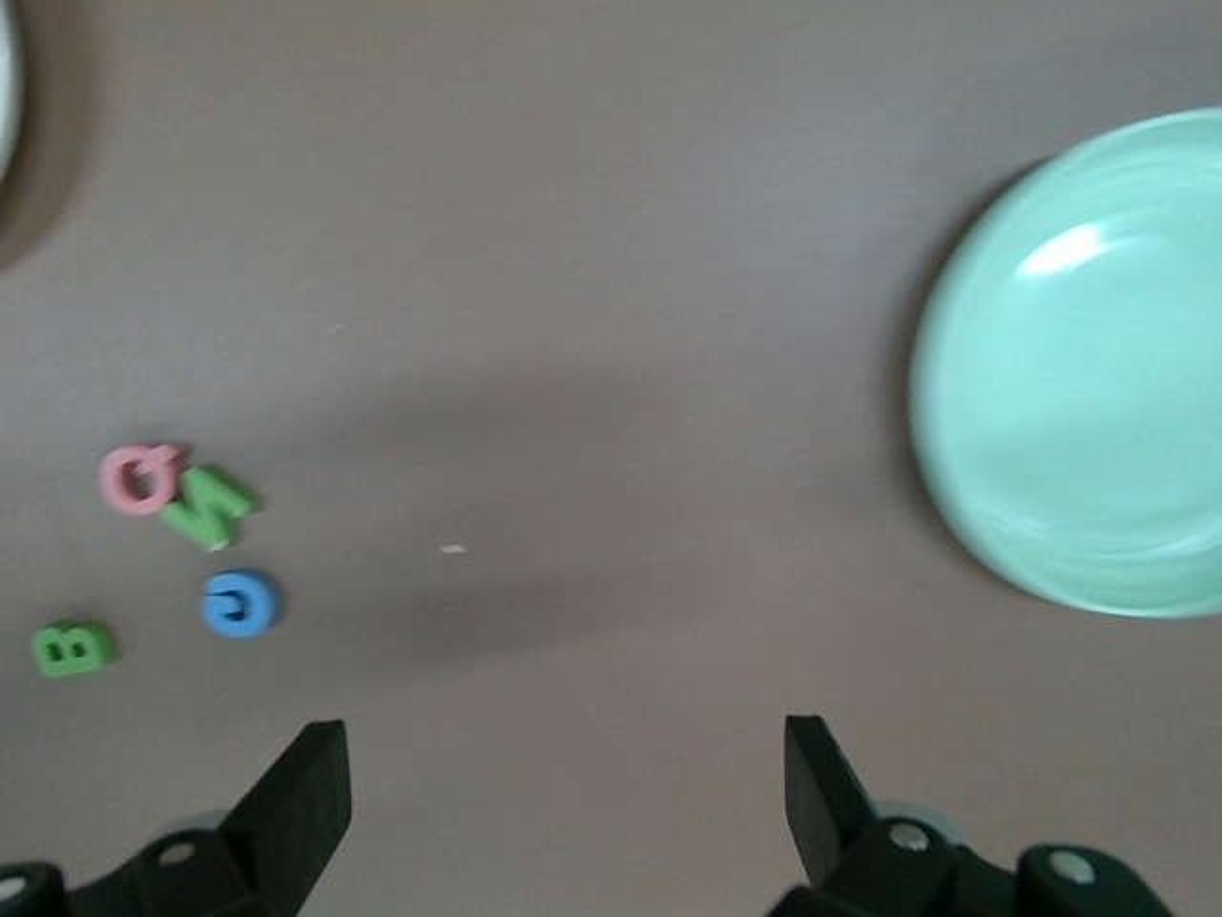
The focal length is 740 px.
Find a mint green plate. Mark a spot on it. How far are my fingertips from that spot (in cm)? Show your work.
Where the fingertips would meet: pixel (566, 730), depth ≈ 16.4 cm
Mint green plate: pixel (1066, 362), depth ≈ 31.1 cm
Forward = object depth - fingertip depth = 31.1 - 16.4 = 14.7 cm
Right of the fingertips ≈ 20.2 cm
Down from the fingertips ≈ -10.2 cm
Distance = √(forward² + right² + down²) = √(14.7² + 20.2² + (-10.2)²) = 27.0 cm
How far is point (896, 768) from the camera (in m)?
0.354
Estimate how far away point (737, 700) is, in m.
0.350
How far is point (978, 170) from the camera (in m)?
0.301
